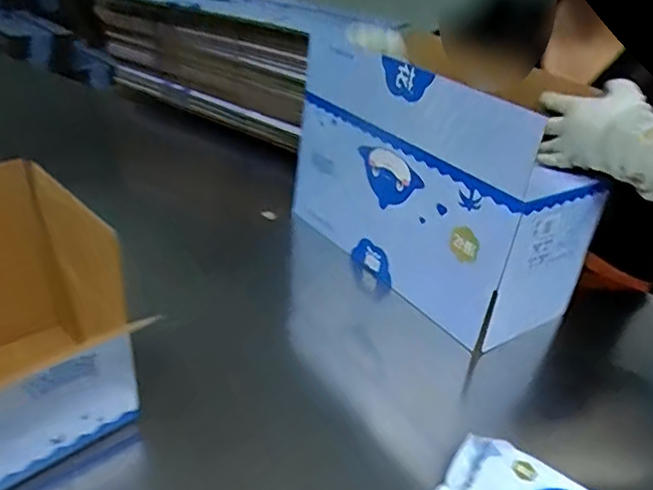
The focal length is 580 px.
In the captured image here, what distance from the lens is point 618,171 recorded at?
0.652 meters

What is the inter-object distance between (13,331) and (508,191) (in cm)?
59.8

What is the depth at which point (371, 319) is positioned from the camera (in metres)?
0.882

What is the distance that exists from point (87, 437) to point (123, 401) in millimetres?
46

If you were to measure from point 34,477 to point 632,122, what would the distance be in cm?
70.3

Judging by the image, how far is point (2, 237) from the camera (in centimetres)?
59.2

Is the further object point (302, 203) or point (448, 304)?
point (302, 203)

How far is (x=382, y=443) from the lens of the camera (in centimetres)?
89.7

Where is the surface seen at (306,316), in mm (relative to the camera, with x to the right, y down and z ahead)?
(-35, 125, 1007)

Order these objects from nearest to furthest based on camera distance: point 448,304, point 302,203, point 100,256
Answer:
point 100,256
point 448,304
point 302,203

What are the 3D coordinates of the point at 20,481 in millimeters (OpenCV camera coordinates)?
(-270, 209, 510)

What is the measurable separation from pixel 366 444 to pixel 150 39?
916mm

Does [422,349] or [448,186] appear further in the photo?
[422,349]

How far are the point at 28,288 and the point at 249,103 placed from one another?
703 mm

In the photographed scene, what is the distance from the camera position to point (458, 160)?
667 millimetres

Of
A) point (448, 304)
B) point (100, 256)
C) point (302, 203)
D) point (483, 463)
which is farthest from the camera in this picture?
point (302, 203)

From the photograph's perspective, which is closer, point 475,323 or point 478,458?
point 478,458

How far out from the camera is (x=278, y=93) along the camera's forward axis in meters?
1.242

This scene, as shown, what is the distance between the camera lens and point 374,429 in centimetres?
91.1

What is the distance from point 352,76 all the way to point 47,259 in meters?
0.445

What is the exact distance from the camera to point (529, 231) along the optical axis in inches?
25.50

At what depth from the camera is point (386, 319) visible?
0.856 meters

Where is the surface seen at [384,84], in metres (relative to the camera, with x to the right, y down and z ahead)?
(0.074, -0.203, 0.734)
